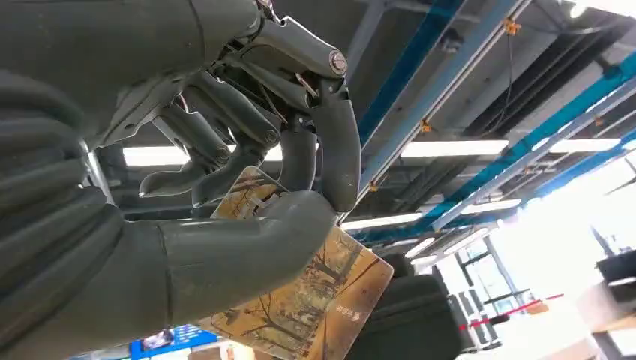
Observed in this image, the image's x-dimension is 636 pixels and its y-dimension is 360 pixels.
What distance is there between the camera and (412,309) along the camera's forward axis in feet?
1.251

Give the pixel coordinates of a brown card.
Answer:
(314, 307)

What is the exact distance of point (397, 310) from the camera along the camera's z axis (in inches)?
14.83

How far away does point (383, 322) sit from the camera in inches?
14.46

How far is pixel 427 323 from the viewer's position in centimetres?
38.0

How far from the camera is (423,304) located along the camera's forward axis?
1.275 ft

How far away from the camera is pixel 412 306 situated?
15.10 inches
